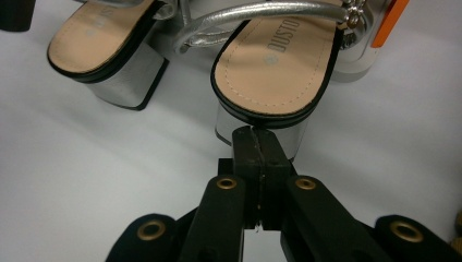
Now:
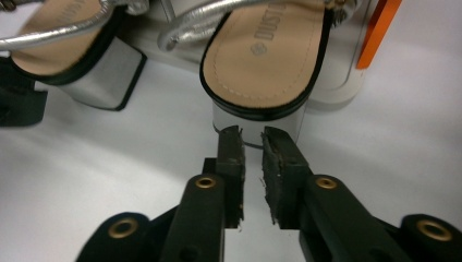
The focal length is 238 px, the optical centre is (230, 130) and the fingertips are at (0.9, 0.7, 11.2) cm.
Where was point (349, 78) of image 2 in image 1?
[364, 53]
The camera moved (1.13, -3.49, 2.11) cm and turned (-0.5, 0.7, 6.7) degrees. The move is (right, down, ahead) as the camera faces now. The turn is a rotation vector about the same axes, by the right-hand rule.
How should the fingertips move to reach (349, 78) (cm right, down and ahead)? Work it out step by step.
Match in image 1: (364, 53)
Lens distortion: small
Corrected for the turn = (364, 53) rotated by (0.5, -0.7, -6.7) degrees = (351, 36)
Parallax in y = 36 - 78 = -42 px
Pixels from centre = 36 - 130 = -94 px
Depth = (focal length · move down - pixels from centre · move ahead) / parallax = (238 · (-3.49) - (-94) · 2.11) / (-42) = (-830.62 - (-198.34)) / (-42) = -632.28 / (-42) = 15.1 cm
Right of the camera = (x - centre x) · depth / focal length = (349 - 230) · 15.1 / 238 = 7.5 cm
Down from the camera = (y - centre y) · depth / focal length = (78 - 130) · 15.1 / 238 = -3.3 cm
From the fingertips = (right, down, depth) - fingertips = (7.5, -3.3, 15.1) - (0.9, 0.7, 11.2) = (6.6, -4.0, 3.9) cm
Is that point where the fingertips would close? no
